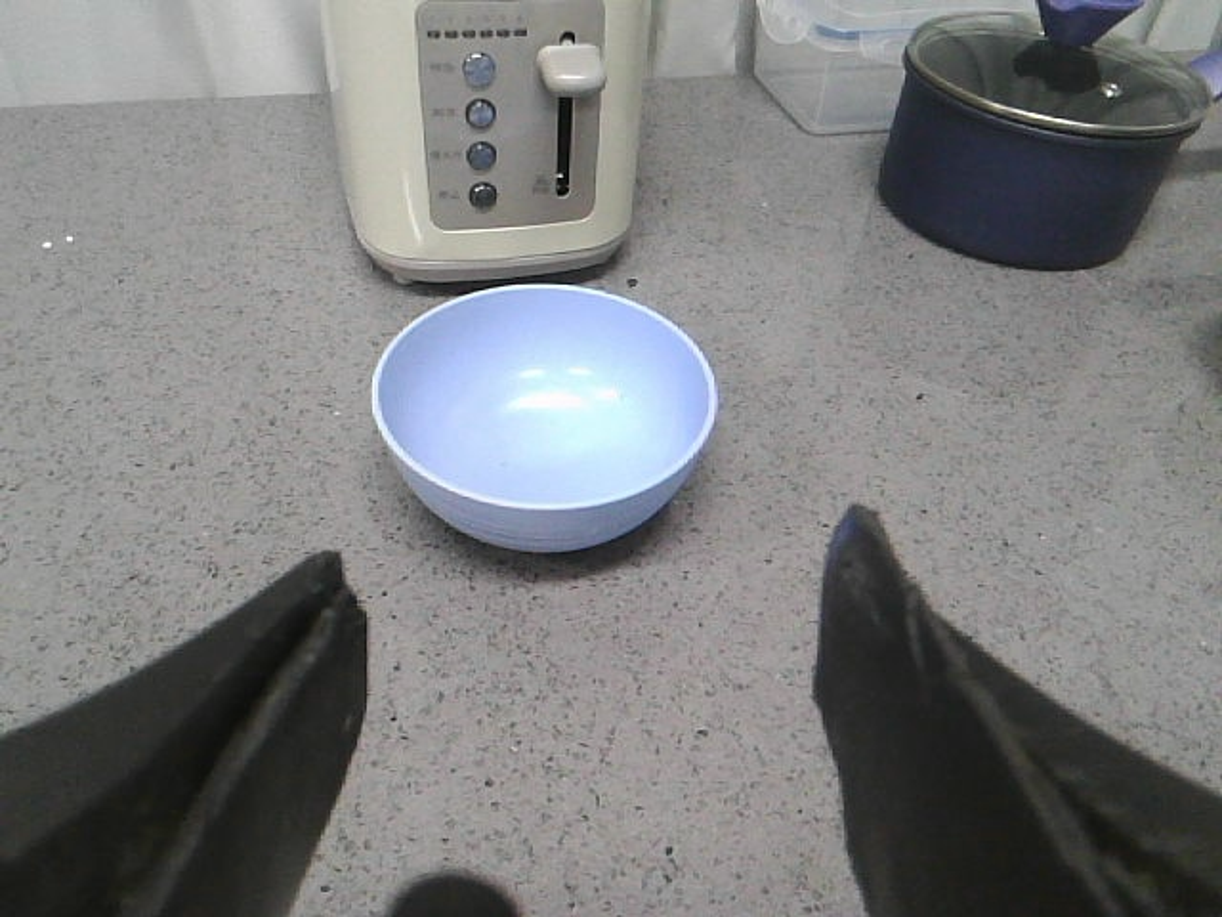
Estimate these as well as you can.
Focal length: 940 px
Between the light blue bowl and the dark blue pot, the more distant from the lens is the dark blue pot.
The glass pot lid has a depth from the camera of five hundred fifty millimetres.
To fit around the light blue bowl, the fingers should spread one hundred twenty-six millimetres.
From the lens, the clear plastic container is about six hundred twenty-six millimetres away.
